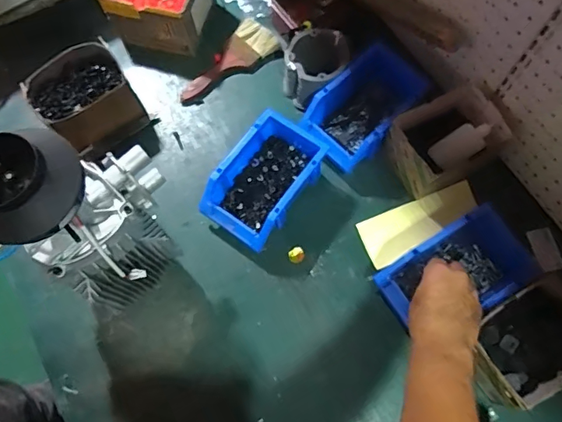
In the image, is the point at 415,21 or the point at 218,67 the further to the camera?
the point at 218,67

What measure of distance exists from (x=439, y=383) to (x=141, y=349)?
41.2cm

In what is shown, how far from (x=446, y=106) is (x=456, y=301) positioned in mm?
305

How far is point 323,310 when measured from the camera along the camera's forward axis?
0.647m

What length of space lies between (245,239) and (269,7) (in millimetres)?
448

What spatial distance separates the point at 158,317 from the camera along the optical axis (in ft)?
2.137

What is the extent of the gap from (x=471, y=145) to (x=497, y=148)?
1.40 inches

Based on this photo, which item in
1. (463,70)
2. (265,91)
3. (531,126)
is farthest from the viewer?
(265,91)

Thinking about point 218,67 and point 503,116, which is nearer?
point 503,116

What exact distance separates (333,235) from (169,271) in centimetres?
25.3

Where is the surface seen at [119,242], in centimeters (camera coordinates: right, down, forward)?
(-17.5, 3.4, 48.3)

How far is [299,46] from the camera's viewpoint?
2.405 feet

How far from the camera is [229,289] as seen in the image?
2.176 feet

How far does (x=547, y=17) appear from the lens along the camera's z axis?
1.694 ft

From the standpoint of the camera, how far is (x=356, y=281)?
2.163 ft

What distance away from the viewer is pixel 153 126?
74.7cm

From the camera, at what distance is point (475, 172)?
66.9 cm

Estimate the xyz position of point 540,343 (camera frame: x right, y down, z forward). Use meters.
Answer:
(0.335, 0.171, 0.576)

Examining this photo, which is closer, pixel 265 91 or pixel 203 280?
pixel 203 280

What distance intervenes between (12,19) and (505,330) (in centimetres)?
92.7

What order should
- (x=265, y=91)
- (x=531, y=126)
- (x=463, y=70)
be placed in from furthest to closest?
1. (x=265, y=91)
2. (x=463, y=70)
3. (x=531, y=126)

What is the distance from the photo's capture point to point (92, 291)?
1.701 feet

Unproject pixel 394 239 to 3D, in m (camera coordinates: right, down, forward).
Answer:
(0.174, 0.043, 0.681)
